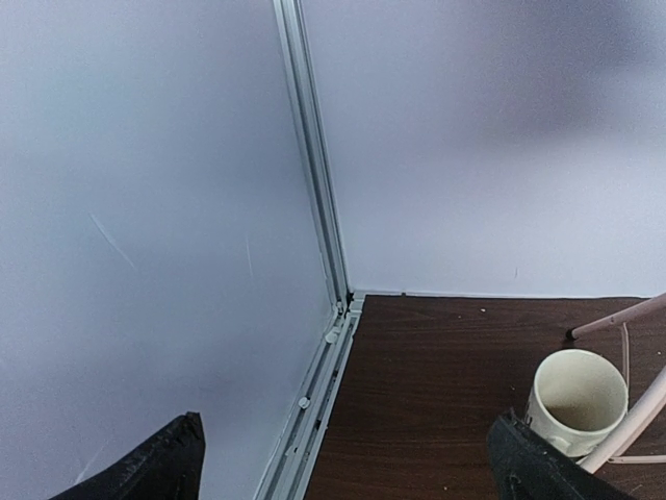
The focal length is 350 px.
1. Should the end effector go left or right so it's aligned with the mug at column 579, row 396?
Right, judging by the image.
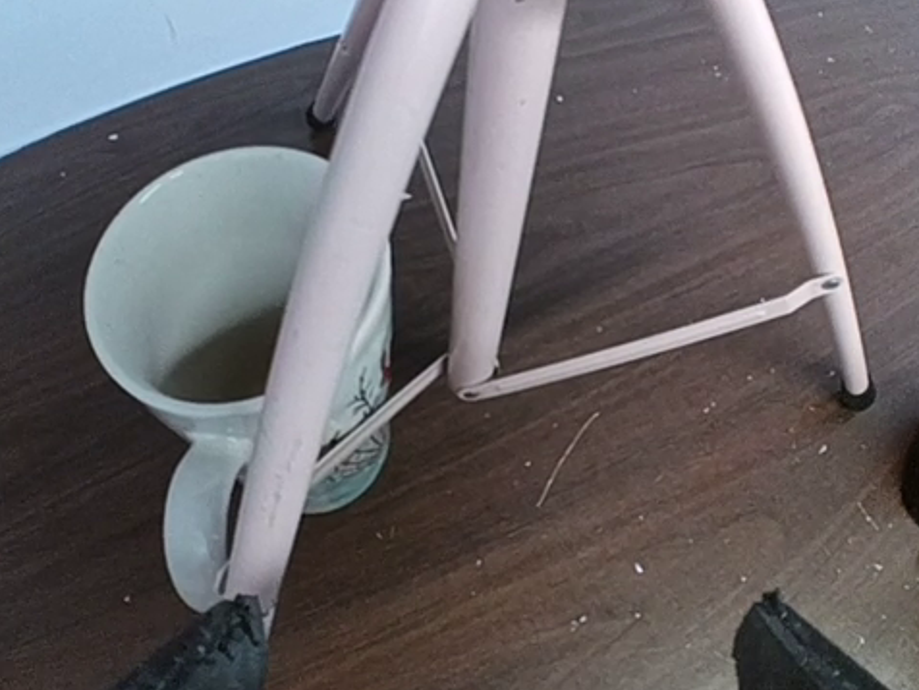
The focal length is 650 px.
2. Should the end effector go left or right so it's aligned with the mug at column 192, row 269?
Left, judging by the image.
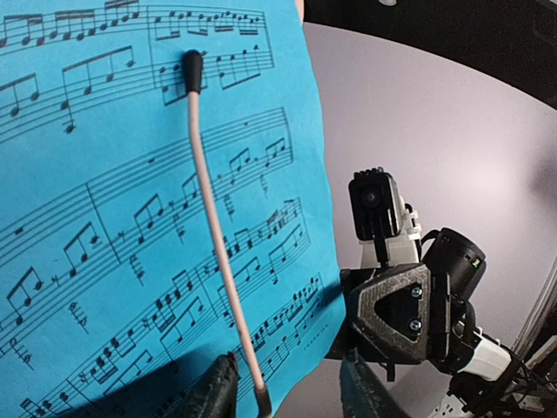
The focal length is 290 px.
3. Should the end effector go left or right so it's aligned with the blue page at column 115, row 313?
Left, judging by the image.
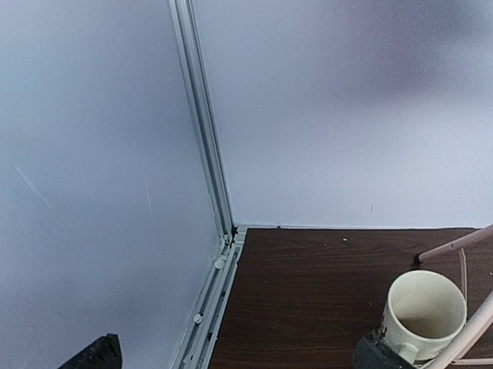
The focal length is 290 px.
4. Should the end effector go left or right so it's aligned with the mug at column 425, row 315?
Right, judging by the image.
